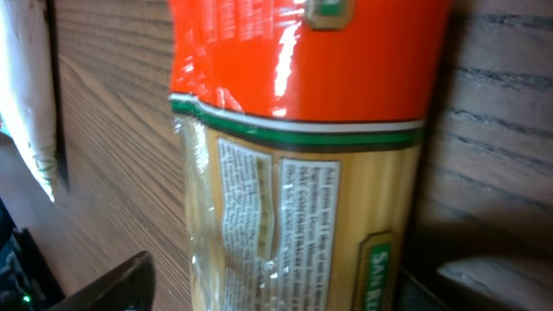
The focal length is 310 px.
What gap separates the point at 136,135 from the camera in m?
0.18

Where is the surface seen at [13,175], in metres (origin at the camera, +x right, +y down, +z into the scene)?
(-0.424, 0.032, 0.477)

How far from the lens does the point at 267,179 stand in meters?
0.07

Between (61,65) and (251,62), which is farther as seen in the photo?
(61,65)

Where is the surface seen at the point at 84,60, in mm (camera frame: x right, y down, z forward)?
(-134, -66, 209)

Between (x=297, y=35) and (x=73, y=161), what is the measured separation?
0.29m

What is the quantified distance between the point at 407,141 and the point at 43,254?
57.6cm

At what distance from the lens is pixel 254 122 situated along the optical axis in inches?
2.47

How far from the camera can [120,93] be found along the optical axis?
0.605 feet

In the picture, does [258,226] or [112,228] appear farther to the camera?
[112,228]

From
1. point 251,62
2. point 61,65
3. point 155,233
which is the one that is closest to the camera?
point 251,62

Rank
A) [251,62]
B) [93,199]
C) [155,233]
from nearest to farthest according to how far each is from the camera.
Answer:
[251,62] → [155,233] → [93,199]

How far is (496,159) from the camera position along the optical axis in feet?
0.24

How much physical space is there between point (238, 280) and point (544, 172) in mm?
74

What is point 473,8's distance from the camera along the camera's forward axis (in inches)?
2.76

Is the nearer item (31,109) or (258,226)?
(258,226)

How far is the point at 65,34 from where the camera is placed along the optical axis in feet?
0.72

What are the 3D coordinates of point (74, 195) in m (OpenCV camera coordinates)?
(-0.197, 0.039, 0.291)

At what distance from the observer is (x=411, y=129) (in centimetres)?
6.4

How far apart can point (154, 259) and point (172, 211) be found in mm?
55

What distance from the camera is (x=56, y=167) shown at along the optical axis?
28.5 centimetres

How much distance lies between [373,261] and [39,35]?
11.10 inches
